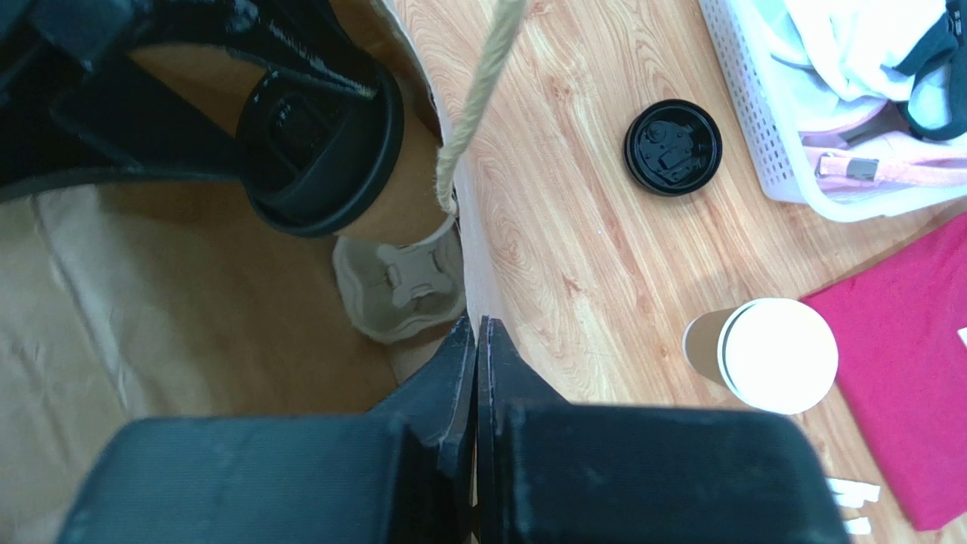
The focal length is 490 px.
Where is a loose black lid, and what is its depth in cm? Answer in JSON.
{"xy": [671, 146], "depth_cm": 47.2}
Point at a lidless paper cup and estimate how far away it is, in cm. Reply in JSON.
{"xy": [771, 353], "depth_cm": 37.3}
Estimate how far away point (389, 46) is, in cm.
21.6
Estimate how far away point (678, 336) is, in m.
0.478
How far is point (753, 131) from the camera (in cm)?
46.5
